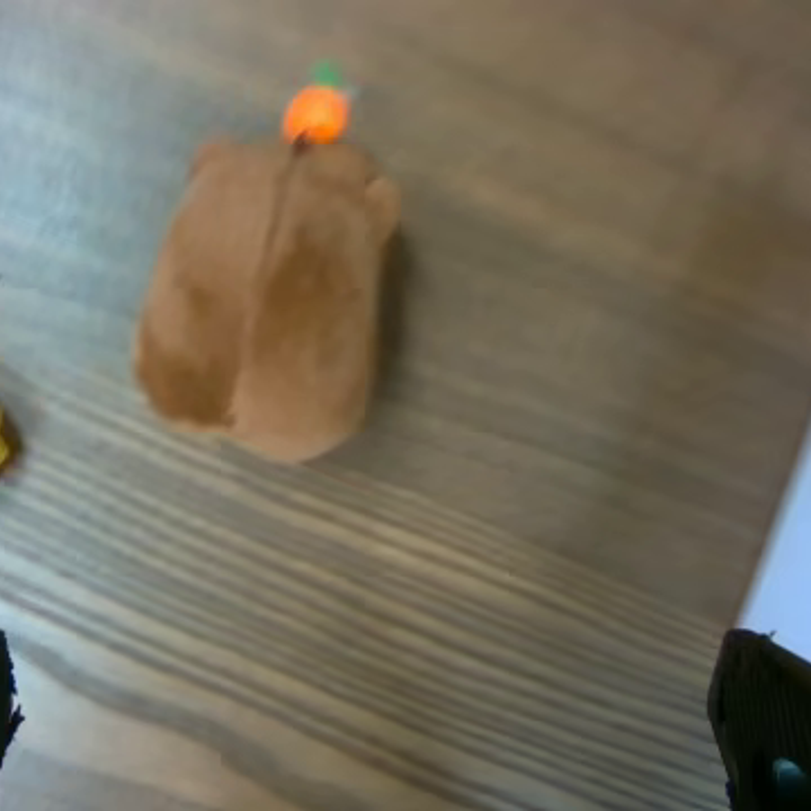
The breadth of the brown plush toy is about 7.0 centimeters.
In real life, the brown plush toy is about 9.9 centimeters long.
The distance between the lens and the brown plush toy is 20.8 centimeters.
